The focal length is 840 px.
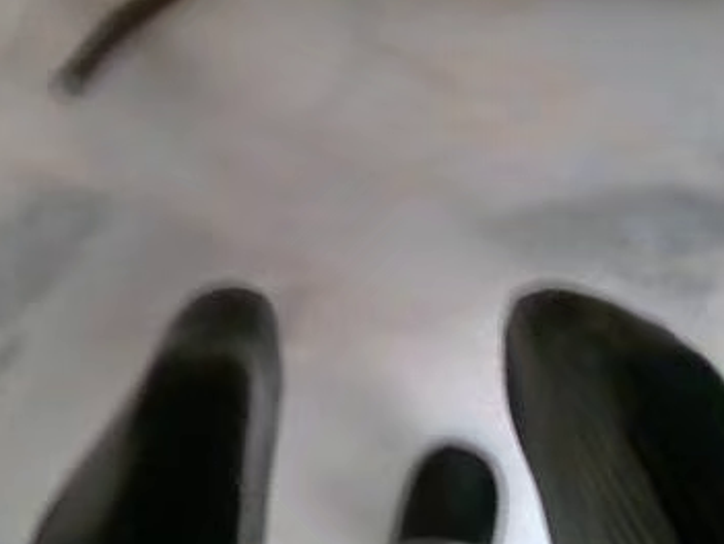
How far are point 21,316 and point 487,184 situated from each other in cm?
39.3

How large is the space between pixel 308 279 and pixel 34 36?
0.361m

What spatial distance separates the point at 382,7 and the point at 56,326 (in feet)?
1.243

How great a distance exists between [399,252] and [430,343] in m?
0.074

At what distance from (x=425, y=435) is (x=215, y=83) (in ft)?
1.121

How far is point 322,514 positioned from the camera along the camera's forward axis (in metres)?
0.629

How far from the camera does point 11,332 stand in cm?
66.0

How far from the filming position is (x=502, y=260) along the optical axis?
2.148ft

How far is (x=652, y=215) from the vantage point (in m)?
0.658

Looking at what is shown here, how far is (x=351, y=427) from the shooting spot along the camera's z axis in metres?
0.638

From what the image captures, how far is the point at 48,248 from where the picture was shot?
26.44 inches

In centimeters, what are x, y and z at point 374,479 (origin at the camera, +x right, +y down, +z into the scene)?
(0.8, 15.6, 63.2)

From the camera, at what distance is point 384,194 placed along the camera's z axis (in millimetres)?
665

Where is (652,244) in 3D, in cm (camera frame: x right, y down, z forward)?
(21.9, -2.1, 65.5)

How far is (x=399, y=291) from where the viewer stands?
0.652 meters

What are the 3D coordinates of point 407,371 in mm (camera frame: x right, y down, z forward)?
(33, 76, 643)

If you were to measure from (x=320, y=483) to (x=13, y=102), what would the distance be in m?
0.434

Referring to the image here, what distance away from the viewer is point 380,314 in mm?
650
